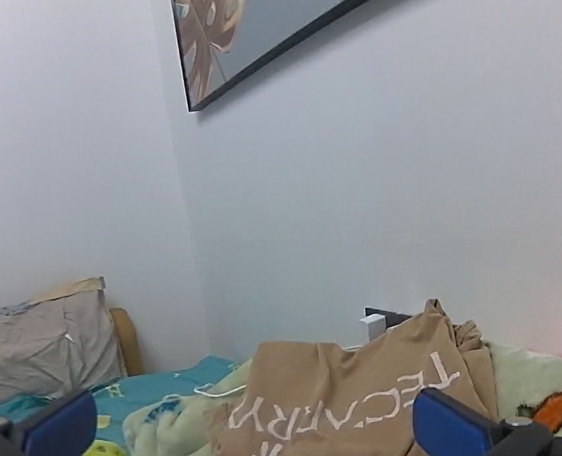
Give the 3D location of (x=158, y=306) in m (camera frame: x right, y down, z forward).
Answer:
(-0.399, 0.250, 1.579)

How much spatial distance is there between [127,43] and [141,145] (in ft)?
1.20

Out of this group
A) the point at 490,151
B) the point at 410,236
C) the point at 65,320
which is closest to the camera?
the point at 490,151

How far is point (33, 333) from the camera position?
4.043 feet

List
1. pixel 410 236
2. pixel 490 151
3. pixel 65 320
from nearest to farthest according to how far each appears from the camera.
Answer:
pixel 490 151
pixel 410 236
pixel 65 320

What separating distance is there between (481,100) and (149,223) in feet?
3.90

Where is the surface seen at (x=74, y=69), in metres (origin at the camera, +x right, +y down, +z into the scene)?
(-0.665, -0.536, 1.490)

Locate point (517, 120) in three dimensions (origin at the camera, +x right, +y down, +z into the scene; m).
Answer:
(0.308, -0.146, 0.595)

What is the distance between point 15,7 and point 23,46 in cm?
15.8

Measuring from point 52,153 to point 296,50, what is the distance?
89.0 centimetres

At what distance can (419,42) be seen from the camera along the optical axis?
0.72 meters

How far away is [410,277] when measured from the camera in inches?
32.27

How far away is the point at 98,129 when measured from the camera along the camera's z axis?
4.994 ft

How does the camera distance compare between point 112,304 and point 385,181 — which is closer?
point 385,181

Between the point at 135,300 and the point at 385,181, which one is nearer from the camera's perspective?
the point at 385,181

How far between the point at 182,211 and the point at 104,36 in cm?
66.6

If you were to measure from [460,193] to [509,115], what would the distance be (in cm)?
14.8

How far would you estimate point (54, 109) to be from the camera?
145.9 cm

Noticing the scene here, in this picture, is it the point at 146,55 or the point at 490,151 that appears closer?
the point at 490,151

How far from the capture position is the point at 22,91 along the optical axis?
1.41m

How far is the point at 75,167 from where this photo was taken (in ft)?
4.88

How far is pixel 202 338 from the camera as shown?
1630 millimetres

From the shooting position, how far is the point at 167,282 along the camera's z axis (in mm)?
1602
